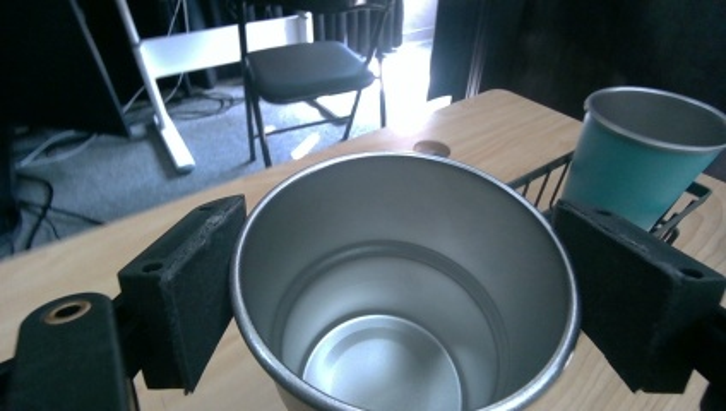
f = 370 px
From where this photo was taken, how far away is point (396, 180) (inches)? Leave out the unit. 4.0
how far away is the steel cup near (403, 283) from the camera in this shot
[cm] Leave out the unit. 12.8
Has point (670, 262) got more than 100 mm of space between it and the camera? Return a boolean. False
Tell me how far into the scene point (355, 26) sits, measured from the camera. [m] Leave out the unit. 2.186
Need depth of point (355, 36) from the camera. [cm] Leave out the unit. 222.2
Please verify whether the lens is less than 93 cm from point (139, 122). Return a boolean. False
